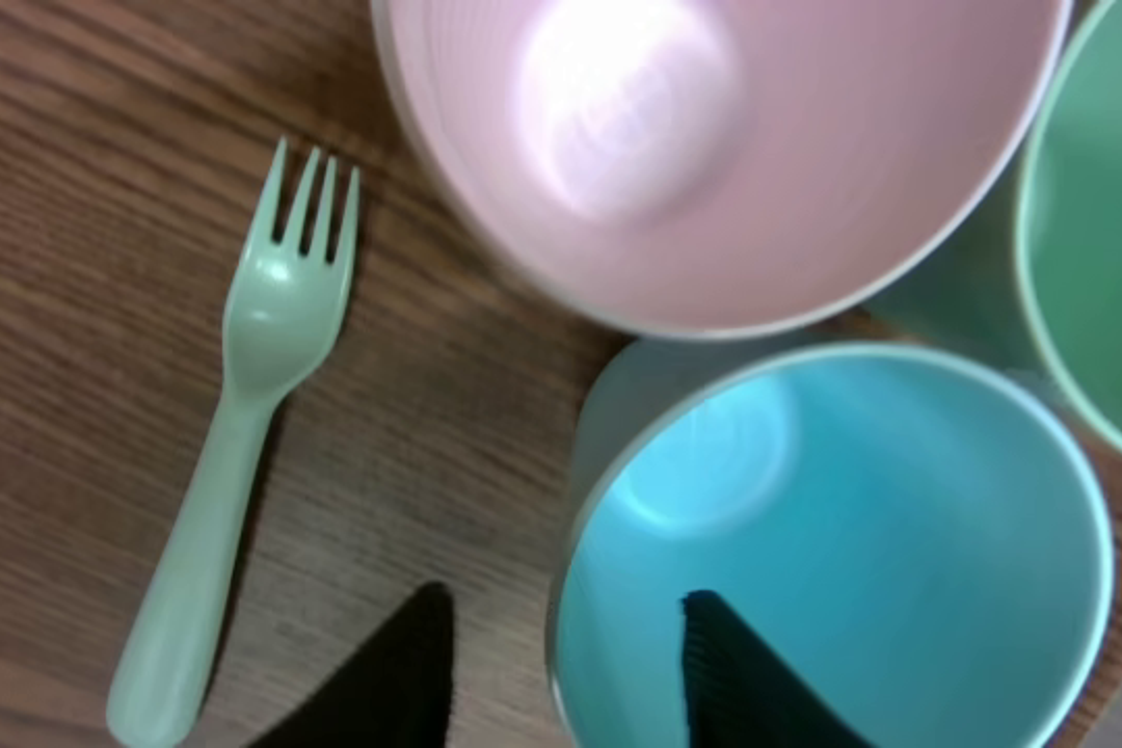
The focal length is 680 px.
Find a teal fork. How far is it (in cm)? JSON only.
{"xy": [291, 287], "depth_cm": 15.1}
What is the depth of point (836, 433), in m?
0.15
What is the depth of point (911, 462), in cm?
12.1
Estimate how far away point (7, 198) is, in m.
0.15
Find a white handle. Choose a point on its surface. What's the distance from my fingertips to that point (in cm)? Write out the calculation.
Where the fingertips would meet: pixel (567, 615), depth ≈ 9.5 cm
White handle: pixel (163, 674), depth ≈ 16.7 cm
Ahead = object depth − fingertip depth = 16.7 − 9.5 = 7.2 cm
Right of the fingertips ≈ -10.2 cm
Down from the fingertips ≈ 4.1 cm
Distance = √(ahead² + right² + down²) = √(7.2² + (-10.2)² + 4.1²) = 13.1 cm
